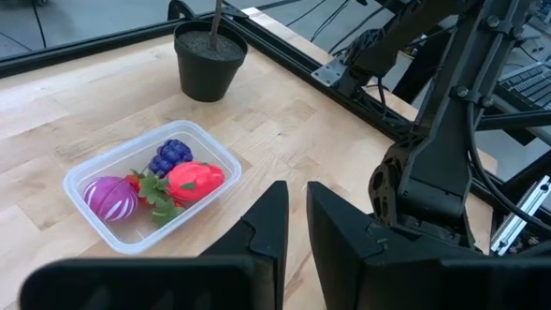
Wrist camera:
### How far forward is the tupperware seen at (x=87, y=174), measured from the fingertips along where the gripper points?
19.9 cm.

### From the wrist camera, does the tupperware seen at (x=87, y=174) show up left or right of the gripper?
Left.

